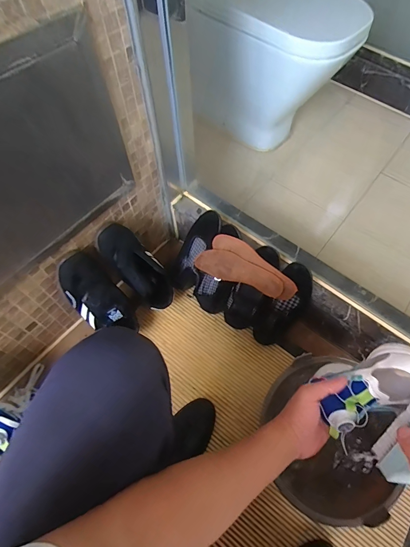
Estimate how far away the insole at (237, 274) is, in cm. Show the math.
Edge pixels: (195, 261), (291, 296)
Physical span across the line of sight ~ 25.0 cm
Span in pixels = sqrt((291 - 195)**2 + (296 - 261)**2) = 102 px
Focal length ~ 340 px
Depth = focal length * physical span / span in pixels = 340 * 25.0 / 102 = 83.3 cm
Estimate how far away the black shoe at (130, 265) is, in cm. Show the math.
Edge pixels: (103, 228), (171, 304)
Physical span across the line of sight ~ 24.3 cm
Span in pixels = sqrt((171 - 103)**2 + (304 - 228)**2) = 102 px
Depth = focal length * physical span / span in pixels = 340 * 24.3 / 102 = 81.0 cm
